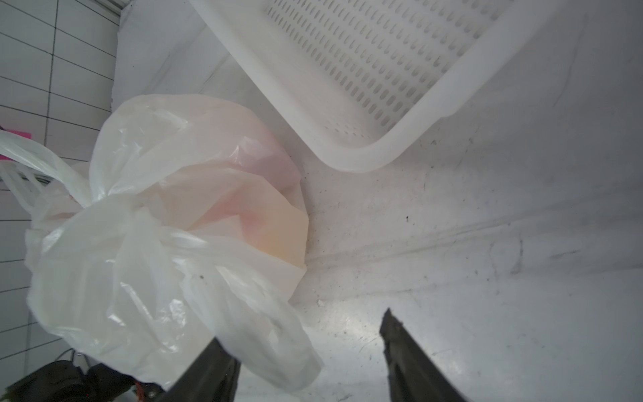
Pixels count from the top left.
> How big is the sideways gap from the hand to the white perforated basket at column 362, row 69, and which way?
Right by 2.0 inches.
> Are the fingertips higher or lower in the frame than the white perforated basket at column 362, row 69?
Lower.
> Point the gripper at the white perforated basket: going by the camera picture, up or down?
Up.
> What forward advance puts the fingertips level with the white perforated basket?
~8.5 inches.
